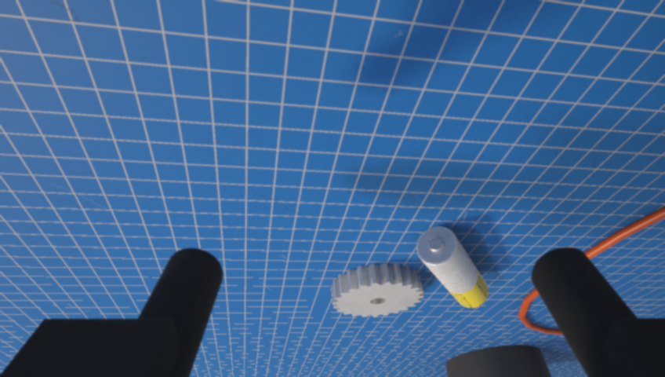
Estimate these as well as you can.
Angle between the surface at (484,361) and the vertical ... 4 deg
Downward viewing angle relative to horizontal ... 36 deg
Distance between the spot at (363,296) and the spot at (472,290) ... 5.5cm
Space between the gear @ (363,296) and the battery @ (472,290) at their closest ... 1.2cm
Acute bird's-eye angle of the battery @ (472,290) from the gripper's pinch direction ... 62 deg
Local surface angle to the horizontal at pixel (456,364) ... 86 deg
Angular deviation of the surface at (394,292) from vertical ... 90 deg
